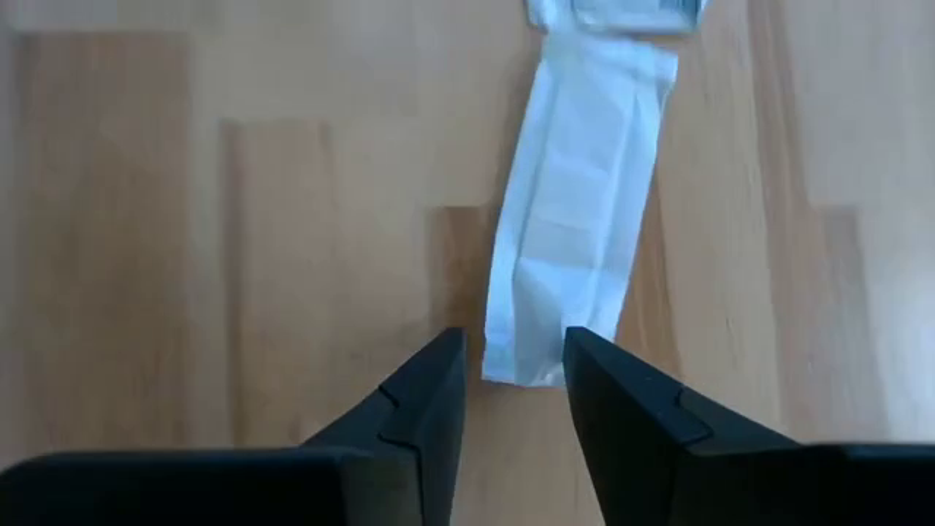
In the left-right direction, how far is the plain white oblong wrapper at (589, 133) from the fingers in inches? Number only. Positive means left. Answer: -0.7
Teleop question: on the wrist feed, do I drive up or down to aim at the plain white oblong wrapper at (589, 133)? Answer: up
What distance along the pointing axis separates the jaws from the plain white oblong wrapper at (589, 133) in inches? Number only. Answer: 1.2
